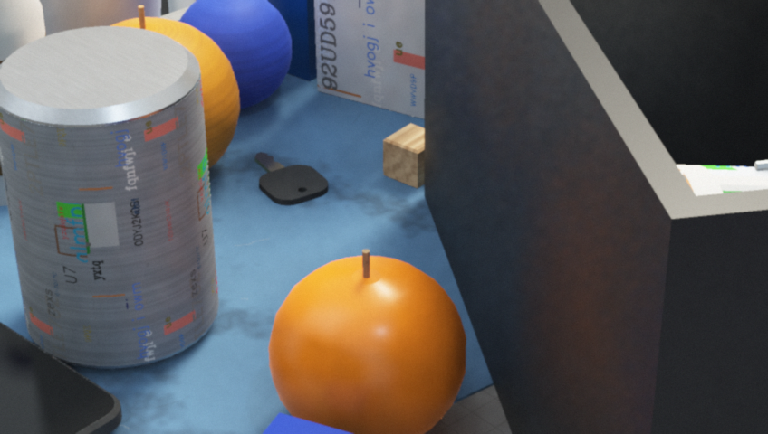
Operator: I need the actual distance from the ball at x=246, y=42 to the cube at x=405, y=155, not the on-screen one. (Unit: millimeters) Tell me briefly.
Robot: 97 mm or so.
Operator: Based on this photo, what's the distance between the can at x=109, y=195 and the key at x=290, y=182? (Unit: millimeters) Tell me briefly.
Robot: roughly 164 mm
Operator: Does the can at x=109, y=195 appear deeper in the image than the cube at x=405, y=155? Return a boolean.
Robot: False
